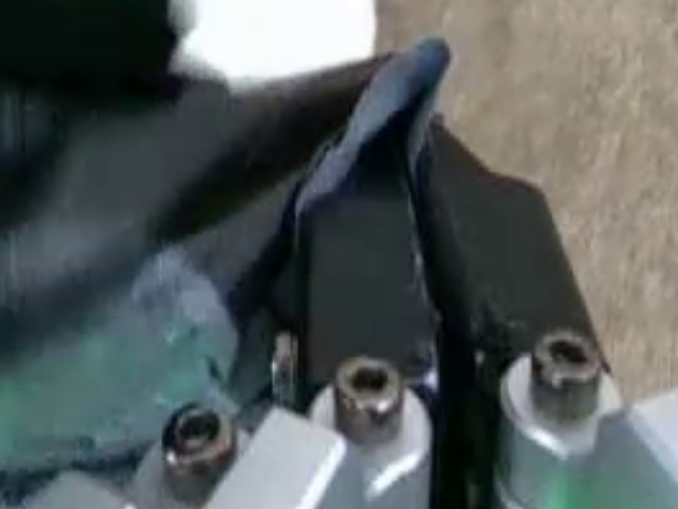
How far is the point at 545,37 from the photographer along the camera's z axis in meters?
0.322

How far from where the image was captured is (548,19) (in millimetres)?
322

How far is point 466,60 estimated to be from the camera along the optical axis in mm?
329

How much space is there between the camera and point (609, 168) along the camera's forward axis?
310mm

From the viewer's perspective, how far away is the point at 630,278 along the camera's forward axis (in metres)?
0.303

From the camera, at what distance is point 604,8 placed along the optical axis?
1.039 feet
